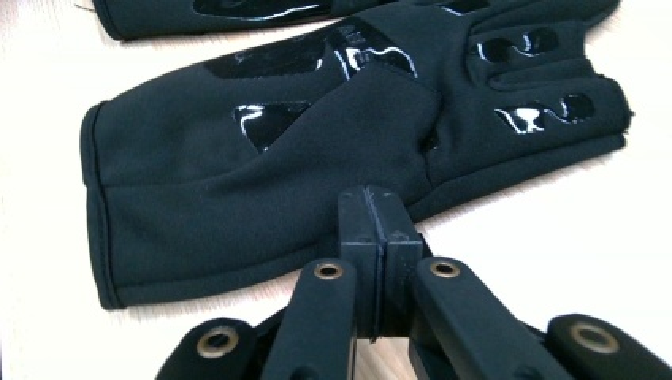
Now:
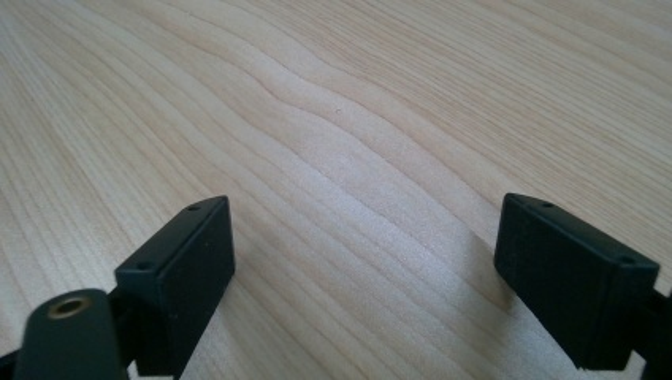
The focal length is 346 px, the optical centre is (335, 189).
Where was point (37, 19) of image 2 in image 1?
out of view
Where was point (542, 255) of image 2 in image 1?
on the gripper
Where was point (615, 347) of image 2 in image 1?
on the gripper
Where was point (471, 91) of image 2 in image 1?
out of view
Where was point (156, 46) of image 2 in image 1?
out of view
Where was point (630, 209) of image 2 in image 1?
out of view
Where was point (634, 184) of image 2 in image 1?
out of view
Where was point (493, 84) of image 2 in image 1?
out of view
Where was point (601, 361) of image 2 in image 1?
on the gripper
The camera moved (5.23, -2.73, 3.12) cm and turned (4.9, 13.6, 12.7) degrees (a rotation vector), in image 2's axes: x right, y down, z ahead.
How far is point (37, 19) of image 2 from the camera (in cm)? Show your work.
In image 1: out of view, so can't triangulate
Estimated depth: about 15.6 cm
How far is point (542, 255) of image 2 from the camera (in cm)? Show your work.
In image 1: it moves with the camera, so can't triangulate
Estimated depth: about 7.4 cm
